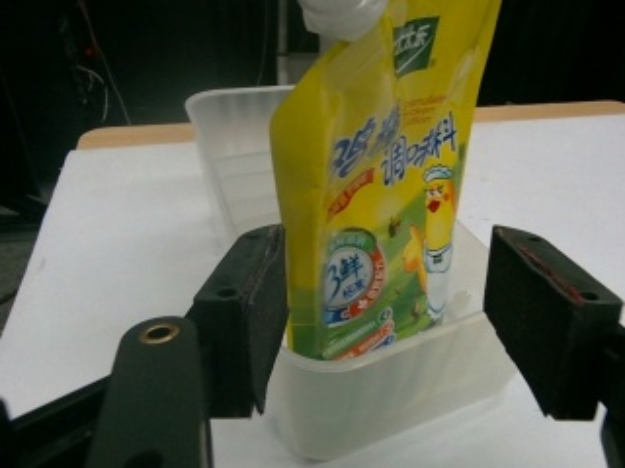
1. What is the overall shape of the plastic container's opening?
Rectangular with rounded corners
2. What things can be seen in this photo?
A yellow printed pouch, a translucent plastic container, a white-topped table and two dark gripper fingers.
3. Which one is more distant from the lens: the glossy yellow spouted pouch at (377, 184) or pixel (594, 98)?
pixel (594, 98)
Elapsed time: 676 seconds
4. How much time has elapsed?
676 seconds
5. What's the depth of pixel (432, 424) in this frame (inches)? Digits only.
8.1
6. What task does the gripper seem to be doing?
It seems to be either picking up a pouch from a plastic container or placing it there.
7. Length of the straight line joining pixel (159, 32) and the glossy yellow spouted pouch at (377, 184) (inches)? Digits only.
64.1
